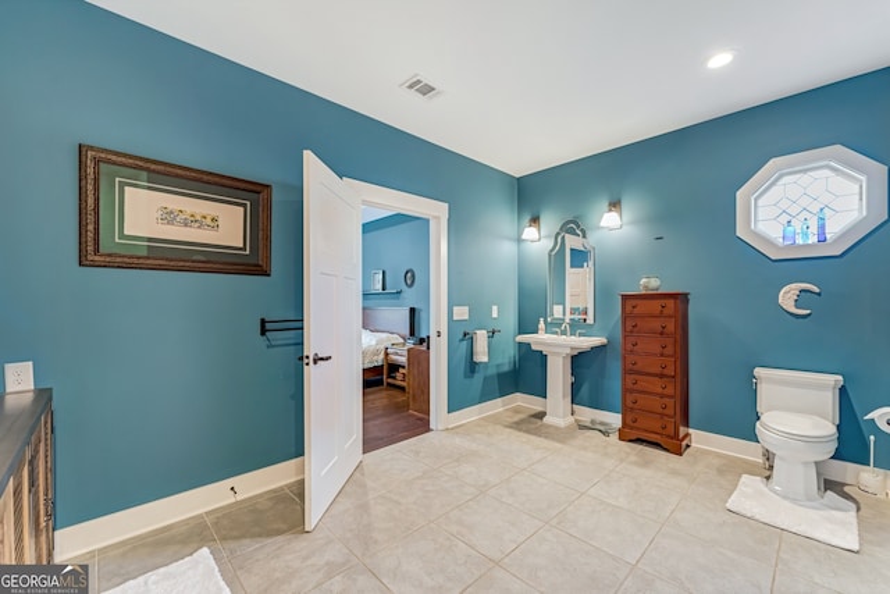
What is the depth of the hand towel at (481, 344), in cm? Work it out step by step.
Edge pixels: (480, 329), (480, 363)
Real size ≈ 36.7 cm
Size in the image = 363 - 329 = 34 px
Focal length ≈ 370 px
Distance from the camera = focal length × real size / size in the image = 370 × 36.7 / 34 = 399.4 cm
